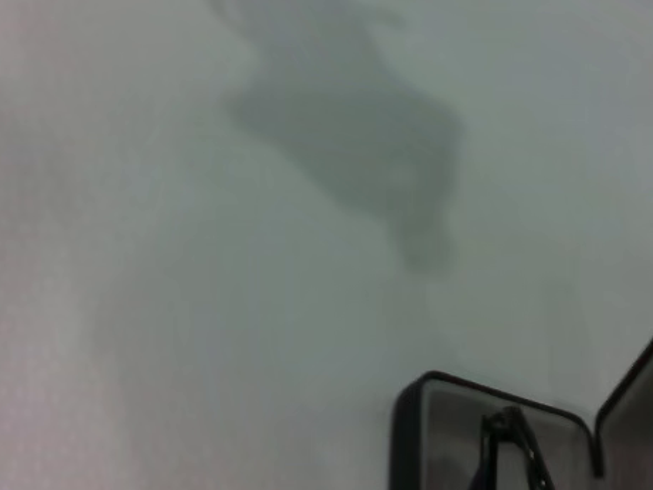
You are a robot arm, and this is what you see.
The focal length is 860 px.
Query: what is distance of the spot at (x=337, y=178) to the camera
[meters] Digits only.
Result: 0.283
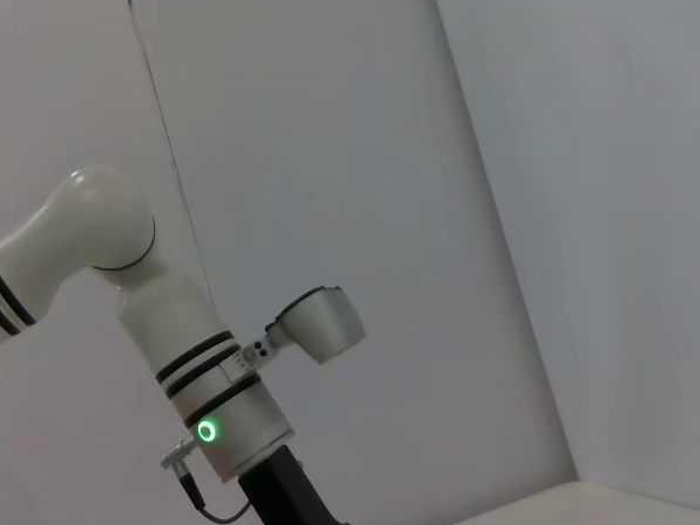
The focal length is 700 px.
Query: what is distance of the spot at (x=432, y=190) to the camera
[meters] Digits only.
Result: 0.898
